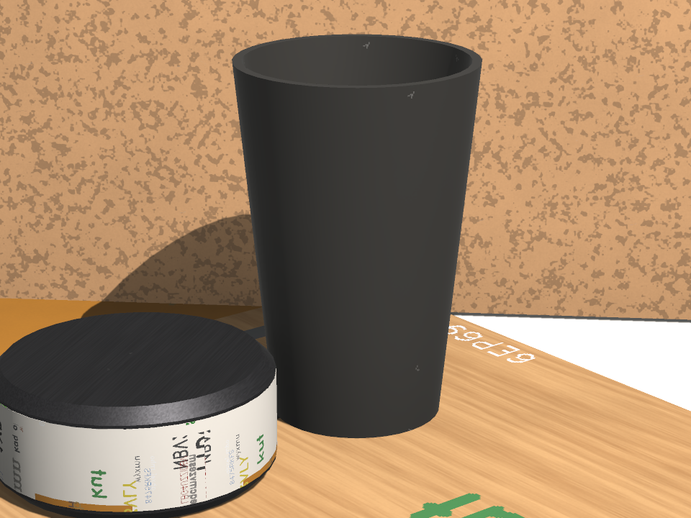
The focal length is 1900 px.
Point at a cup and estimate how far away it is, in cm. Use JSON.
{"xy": [357, 219], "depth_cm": 56.0}
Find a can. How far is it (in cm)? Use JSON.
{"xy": [136, 415], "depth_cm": 52.3}
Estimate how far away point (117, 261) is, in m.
0.706
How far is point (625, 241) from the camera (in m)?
0.685
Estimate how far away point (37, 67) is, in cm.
68.5
